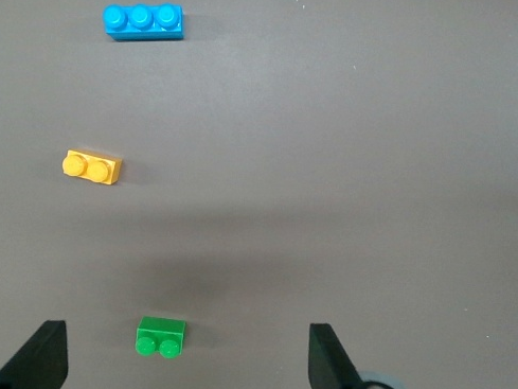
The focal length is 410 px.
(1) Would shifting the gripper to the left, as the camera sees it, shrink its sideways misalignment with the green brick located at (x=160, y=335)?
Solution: yes
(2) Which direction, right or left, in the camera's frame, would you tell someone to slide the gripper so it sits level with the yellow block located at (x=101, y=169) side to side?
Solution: left
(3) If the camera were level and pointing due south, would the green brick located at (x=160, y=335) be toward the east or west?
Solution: east
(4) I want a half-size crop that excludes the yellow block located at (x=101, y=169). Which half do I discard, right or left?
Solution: left
